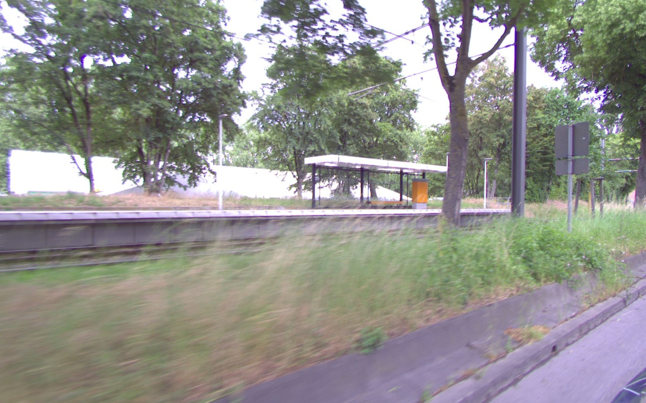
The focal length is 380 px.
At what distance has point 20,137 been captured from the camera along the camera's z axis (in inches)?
639

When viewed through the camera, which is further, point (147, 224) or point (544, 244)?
point (147, 224)

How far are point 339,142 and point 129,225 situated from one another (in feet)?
48.5

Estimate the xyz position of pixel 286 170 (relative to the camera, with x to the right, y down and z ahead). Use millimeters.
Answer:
(-2316, -1890, 24223)

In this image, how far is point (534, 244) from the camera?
575cm

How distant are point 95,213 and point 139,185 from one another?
12036 millimetres

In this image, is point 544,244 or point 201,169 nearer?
point 544,244

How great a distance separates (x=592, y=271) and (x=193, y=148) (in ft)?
68.3

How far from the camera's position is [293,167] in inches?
957

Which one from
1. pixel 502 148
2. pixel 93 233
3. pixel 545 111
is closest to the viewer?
pixel 93 233

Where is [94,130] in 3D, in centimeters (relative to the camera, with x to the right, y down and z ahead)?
(-1108, -332, 1857)

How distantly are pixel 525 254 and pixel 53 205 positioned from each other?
49.7ft

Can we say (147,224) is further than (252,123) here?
No

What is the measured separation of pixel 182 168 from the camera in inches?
975

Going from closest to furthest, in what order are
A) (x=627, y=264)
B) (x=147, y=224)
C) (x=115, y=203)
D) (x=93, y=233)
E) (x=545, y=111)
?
1. (x=627, y=264)
2. (x=93, y=233)
3. (x=147, y=224)
4. (x=115, y=203)
5. (x=545, y=111)

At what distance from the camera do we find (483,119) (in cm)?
3318

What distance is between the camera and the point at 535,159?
3808 cm

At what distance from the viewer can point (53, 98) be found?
1605cm

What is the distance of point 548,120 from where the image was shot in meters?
38.1

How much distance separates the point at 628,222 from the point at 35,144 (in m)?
21.9

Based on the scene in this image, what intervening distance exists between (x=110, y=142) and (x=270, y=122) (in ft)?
28.9

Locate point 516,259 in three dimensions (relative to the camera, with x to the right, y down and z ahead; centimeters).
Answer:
(277, 80, 527)

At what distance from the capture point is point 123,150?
974 inches
